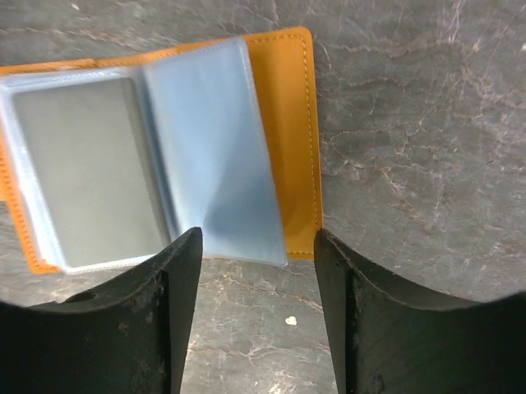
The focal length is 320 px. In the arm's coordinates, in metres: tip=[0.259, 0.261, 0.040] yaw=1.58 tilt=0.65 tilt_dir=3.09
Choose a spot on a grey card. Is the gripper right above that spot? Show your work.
Grey card: pixel (85, 163)
Where the gripper would land: (255, 228)
Gap right in the picture ~ -0.080 m
Gap up in the picture ~ 0.033 m
Picture right, in the arm's axes = (cos(yaw), sin(yaw)) = (cos(1.58), sin(1.58)) = (-0.009, 1.000)
Picture up, in the arm's axes = (-sin(yaw), cos(yaw)) = (-1.000, -0.009)
Move = gap right * picture right + gap up * picture up = -0.080 * (-0.009, 1.000) + 0.033 * (-1.000, -0.009) = (-0.032, -0.080) m
Target = tip + move = (0.259, 0.261) + (-0.032, -0.080) = (0.227, 0.181) m
Distance to move = sqrt((-0.032)**2 + (-0.080)**2) = 0.086 m
Lined up (within 0.02 m)? 0.086 >= 0.02, so no
